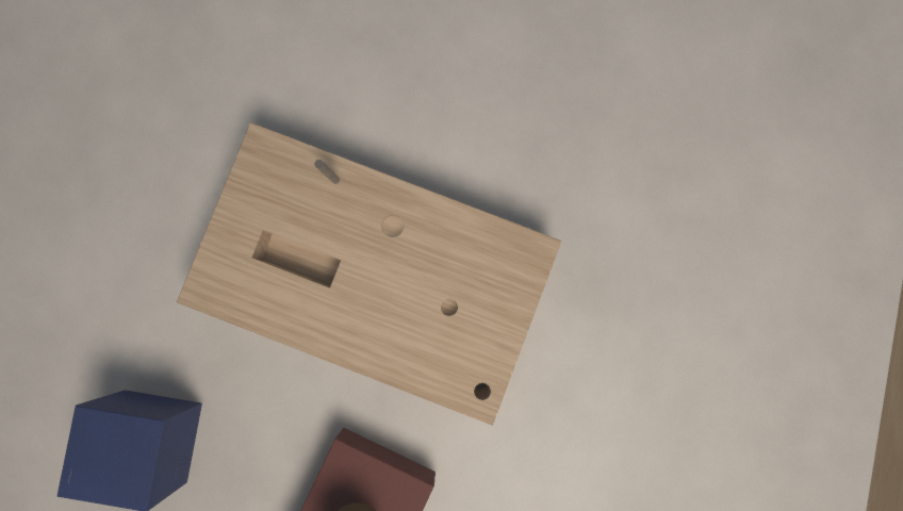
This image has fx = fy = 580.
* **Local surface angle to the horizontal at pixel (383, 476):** 0°
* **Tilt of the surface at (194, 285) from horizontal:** 0°
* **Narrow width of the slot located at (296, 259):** 1.6 centimetres
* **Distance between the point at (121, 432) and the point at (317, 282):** 12.6 centimetres
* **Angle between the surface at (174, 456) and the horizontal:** 90°
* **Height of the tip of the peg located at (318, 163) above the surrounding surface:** 4.1 centimetres
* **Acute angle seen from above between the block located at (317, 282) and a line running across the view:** 21°
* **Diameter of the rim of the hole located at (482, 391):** 0.9 centimetres
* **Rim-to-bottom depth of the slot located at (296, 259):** 1.8 centimetres
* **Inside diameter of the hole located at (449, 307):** 0.9 centimetres
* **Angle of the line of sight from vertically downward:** 3°
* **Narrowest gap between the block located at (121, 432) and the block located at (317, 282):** 5.7 centimetres
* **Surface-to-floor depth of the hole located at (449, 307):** 0.7 centimetres
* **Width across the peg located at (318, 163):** 0.4 centimetres
